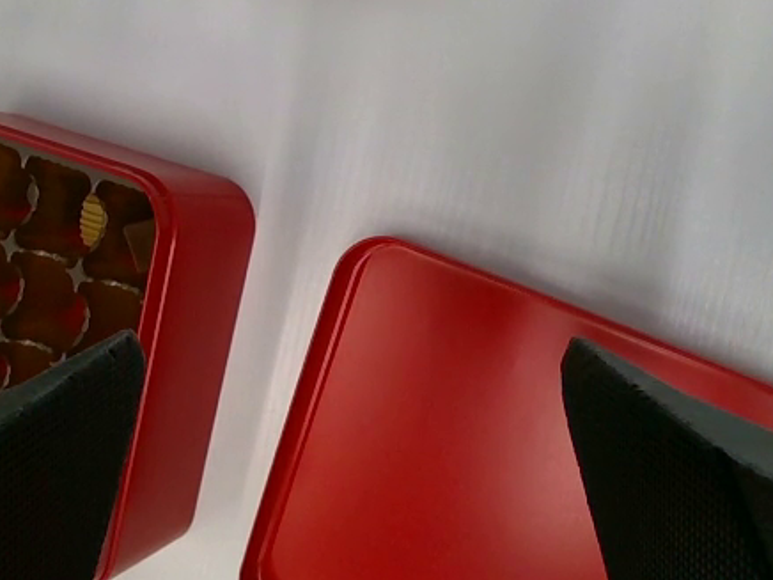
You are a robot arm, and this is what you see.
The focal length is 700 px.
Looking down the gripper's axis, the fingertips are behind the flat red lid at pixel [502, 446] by 1.4 inches.
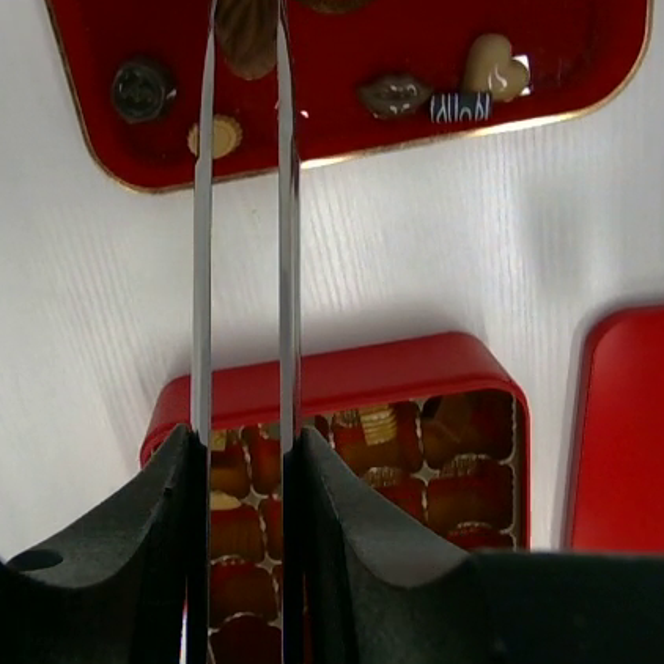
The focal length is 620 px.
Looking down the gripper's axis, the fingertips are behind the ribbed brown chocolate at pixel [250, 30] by 3.0 inches.
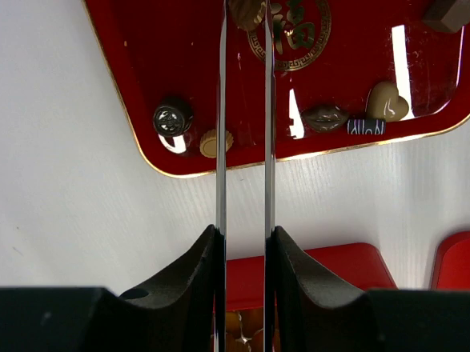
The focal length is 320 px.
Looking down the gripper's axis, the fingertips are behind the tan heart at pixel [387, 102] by 4.0 inches.
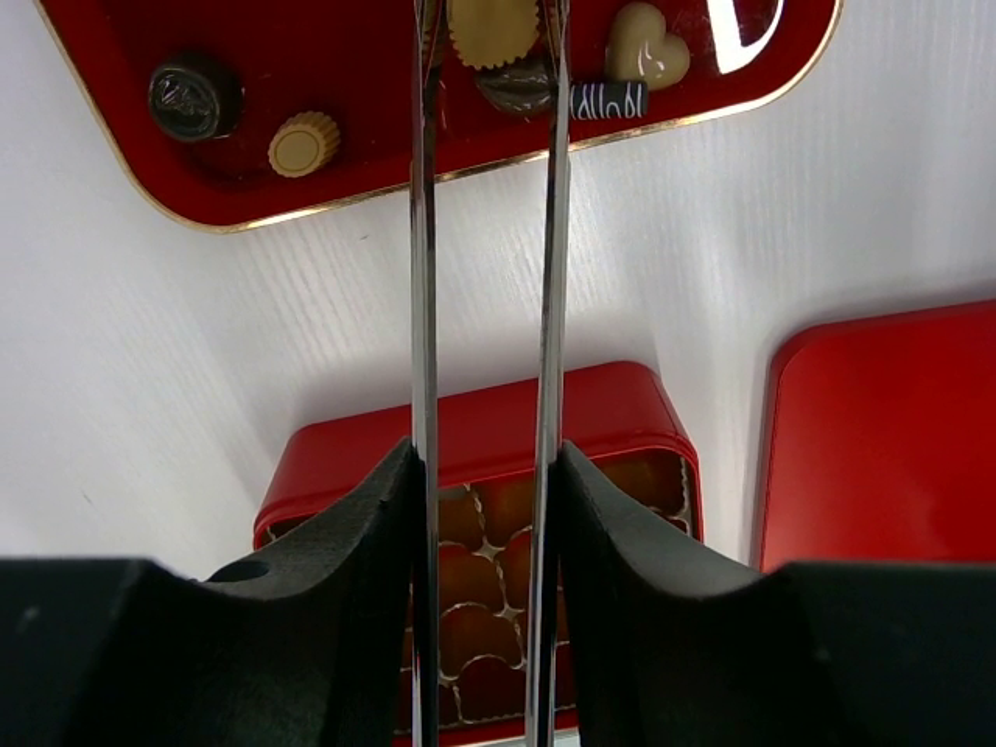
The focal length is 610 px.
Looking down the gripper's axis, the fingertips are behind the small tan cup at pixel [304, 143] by 4.3 inches.
